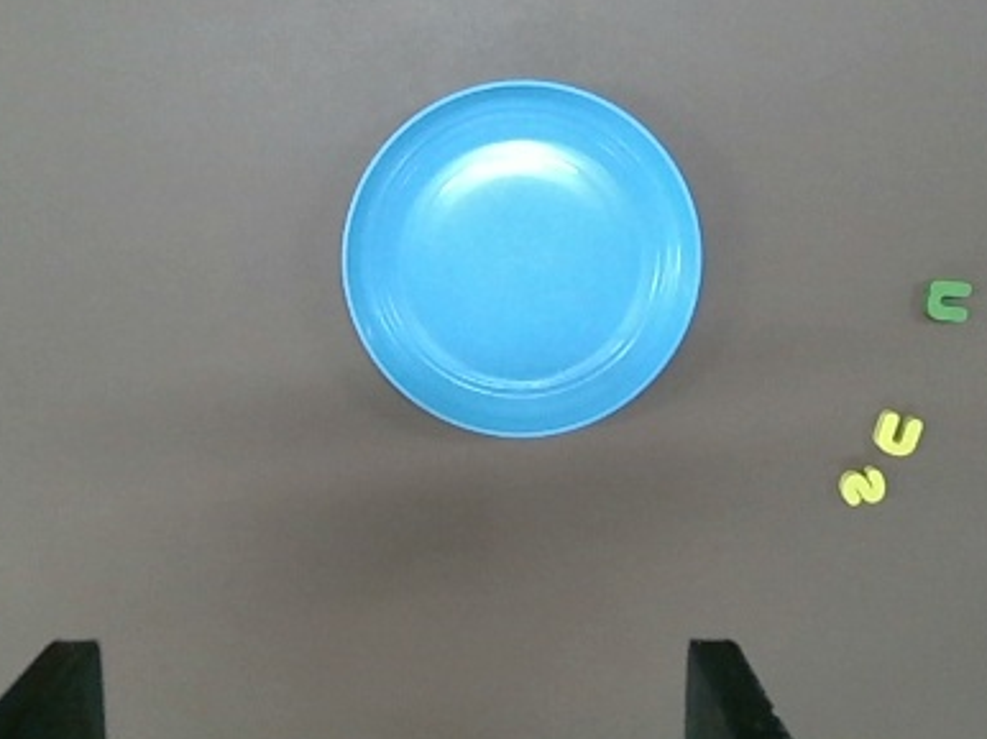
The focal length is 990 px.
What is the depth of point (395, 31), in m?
0.556
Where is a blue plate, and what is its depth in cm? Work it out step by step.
Position in the image: (522, 239)
Edge pixels: (343, 259), (701, 259)
Size in pixels = 701 − 343 = 358 px
Physical size ≈ 19.7 cm
Depth = focal length × physical size ÷ size in pixels = 990 × 19.7 ÷ 358 = 54.5 cm
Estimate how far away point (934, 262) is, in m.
0.570
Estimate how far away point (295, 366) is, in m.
0.579
